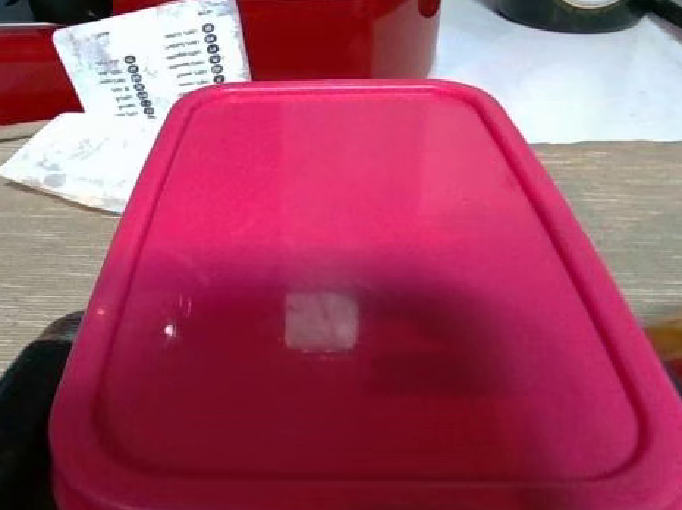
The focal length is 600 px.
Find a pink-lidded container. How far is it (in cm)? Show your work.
Position in the image: (373, 367)
Endpoints: (82, 327), (643, 331)
Size in pixels = sqrt((643 - 82)**2 + (331 - 327)**2) = 561 px
Real size ~ 6.1 cm
Depth = focal length * real size / size in pixels = 600 * 6.1 / 561 = 6.5 cm
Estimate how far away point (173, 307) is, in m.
0.068
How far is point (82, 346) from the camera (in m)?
0.064
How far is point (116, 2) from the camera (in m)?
0.210
